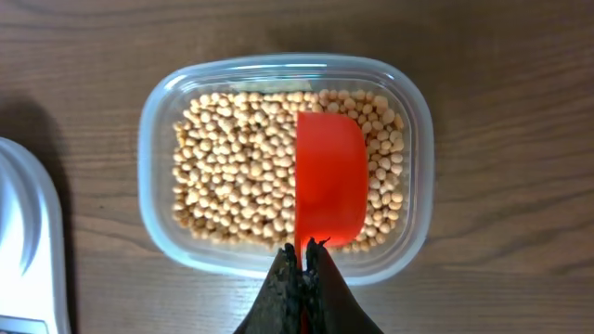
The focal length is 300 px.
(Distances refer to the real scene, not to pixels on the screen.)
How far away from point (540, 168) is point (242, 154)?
0.640 feet

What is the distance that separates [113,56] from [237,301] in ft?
0.764

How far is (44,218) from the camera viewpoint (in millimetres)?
253

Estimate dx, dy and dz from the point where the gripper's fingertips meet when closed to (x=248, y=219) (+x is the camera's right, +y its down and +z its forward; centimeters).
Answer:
(-2.7, -0.2, 8.6)

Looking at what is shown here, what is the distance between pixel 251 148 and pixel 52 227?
205 mm

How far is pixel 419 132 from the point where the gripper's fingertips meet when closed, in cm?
9.7

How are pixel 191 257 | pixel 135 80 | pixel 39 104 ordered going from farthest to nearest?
pixel 39 104 → pixel 135 80 → pixel 191 257

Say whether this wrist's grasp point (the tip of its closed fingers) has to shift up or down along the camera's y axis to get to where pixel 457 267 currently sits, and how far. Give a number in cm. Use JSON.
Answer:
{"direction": "down", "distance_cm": 3.7}

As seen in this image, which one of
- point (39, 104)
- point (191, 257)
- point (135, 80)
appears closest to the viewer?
point (191, 257)

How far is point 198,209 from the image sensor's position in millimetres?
183

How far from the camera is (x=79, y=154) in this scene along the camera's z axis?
270 millimetres

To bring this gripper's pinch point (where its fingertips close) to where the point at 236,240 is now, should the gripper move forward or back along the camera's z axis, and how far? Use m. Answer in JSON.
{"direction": "forward", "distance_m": 0.085}

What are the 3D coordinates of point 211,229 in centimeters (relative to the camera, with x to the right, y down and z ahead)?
(-5.0, 3.9, 18.2)

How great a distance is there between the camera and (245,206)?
7.15 inches

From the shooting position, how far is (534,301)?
7.87 inches

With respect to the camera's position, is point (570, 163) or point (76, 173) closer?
point (570, 163)

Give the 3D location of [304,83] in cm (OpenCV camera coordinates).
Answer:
(0.6, -4.6, 17.0)

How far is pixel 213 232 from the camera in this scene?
18.1 cm

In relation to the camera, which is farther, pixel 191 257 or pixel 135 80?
pixel 135 80

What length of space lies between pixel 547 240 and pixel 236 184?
0.207m

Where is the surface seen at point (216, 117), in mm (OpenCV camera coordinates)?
(-48, -30, 188)

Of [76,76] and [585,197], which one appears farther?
[76,76]

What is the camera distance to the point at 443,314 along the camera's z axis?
0.212m

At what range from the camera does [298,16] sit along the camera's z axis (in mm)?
225

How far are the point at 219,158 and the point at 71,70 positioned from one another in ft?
0.633

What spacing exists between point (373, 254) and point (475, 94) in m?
0.133

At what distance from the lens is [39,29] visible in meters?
0.273
